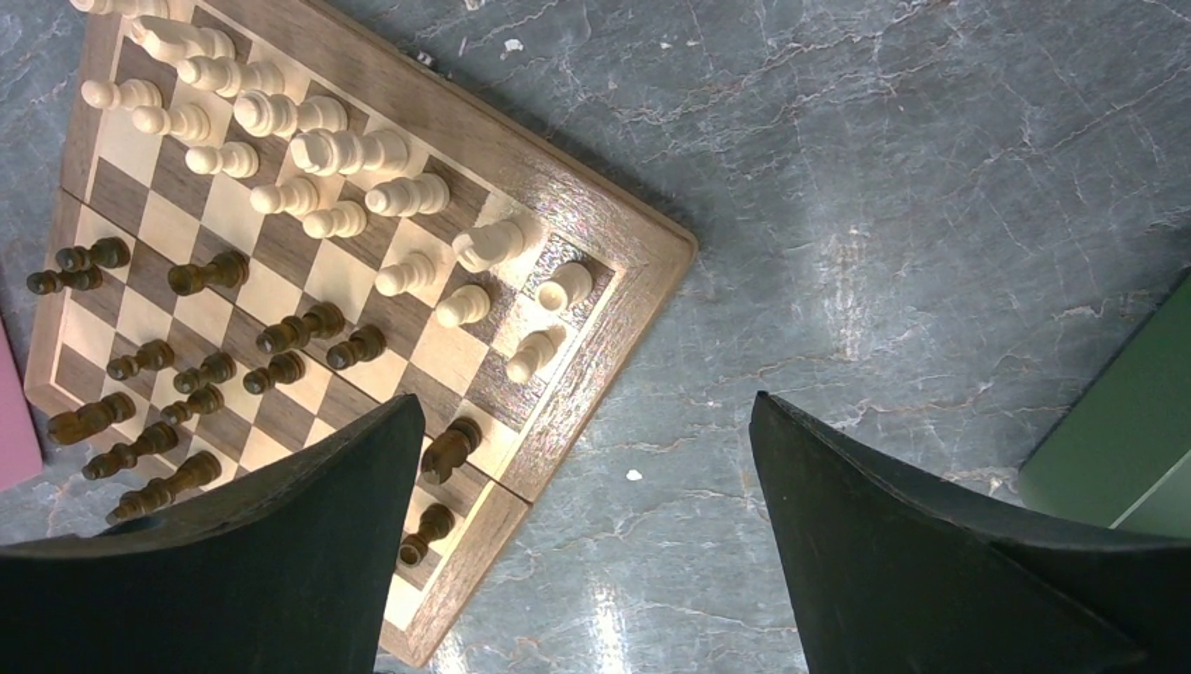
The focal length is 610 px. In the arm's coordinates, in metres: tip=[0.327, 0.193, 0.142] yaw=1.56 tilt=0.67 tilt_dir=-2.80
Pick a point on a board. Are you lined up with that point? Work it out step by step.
Board: pixel (180, 214)
Spot straight below the gripper: (654, 316)
Error right in the picture: about -0.230 m
Error up in the picture: about 0.040 m
Picture right, in the arm's axes = (cos(yaw), sin(yaw)) = (cos(1.56), sin(1.56)) = (0.011, 1.000)
Picture up, in the arm's axes = (-sin(yaw), cos(yaw)) = (-1.000, 0.011)
Move = error right * picture right + error up * picture up = -0.230 * (0.011, 1.000) + 0.040 * (-1.000, 0.011) = (-0.043, -0.230) m
Goal = tip + move = (0.327, 0.193) + (-0.043, -0.230) = (0.284, -0.037) m
Distance to move = sqrt((-0.043)^2 + (-0.230)^2) = 0.234 m
Lined up (within 0.02 m)? 0.234 >= 0.02, so no
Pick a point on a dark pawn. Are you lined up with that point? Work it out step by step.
Dark pawn: pixel (225, 273)
Spot straight below the gripper: (654, 316)
Error right in the picture: about -0.200 m
Error up in the picture: about 0.013 m
Picture right, in the arm's axes = (cos(yaw), sin(yaw)) = (cos(1.56), sin(1.56)) = (0.011, 1.000)
Picture up, in the arm's axes = (-sin(yaw), cos(yaw)) = (-1.000, 0.011)
Move = error right * picture right + error up * picture up = -0.200 * (0.011, 1.000) + 0.013 * (-1.000, 0.011) = (-0.015, -0.200) m
Goal = tip + move = (0.327, 0.193) + (-0.015, -0.200) = (0.312, -0.007) m
Distance to move = sqrt((-0.015)^2 + (-0.200)^2) = 0.201 m
Lined up (within 0.02 m)? 0.201 >= 0.02, so no
